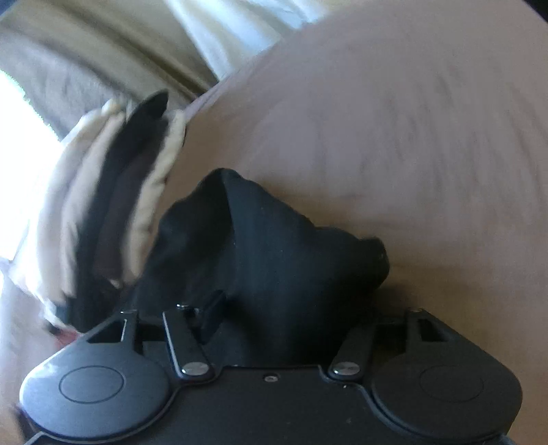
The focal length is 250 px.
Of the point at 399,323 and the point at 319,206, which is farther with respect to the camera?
the point at 319,206

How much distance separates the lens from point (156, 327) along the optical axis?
83 mm

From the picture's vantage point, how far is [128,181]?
0.383 metres

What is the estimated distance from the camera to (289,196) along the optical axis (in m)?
0.184

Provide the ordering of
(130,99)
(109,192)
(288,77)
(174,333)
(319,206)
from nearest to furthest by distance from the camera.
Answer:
(174,333) → (319,206) → (288,77) → (109,192) → (130,99)

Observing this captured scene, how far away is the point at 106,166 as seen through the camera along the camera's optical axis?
348 millimetres

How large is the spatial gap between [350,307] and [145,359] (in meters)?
0.072

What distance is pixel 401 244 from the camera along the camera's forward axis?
0.122m

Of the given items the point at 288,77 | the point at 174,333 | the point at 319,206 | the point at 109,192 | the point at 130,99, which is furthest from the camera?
the point at 130,99

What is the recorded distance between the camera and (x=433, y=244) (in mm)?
110

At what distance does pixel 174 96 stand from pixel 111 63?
32.4 centimetres

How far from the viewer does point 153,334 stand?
8.3 cm

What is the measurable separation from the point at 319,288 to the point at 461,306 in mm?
69

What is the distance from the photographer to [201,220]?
19.3cm

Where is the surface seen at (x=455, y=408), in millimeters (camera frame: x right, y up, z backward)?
(41, -38, -36)

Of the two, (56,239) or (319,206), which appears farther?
(56,239)

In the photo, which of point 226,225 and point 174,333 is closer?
point 174,333

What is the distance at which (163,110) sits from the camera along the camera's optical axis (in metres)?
0.450

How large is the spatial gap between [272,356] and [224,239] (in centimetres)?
10.4

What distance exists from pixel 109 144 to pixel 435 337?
1.557 ft

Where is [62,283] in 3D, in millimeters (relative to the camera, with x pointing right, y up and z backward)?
(-314, -69, -286)

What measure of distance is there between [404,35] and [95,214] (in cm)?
46.6

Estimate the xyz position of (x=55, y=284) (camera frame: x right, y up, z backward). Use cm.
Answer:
(-32.4, -6.9, -28.0)
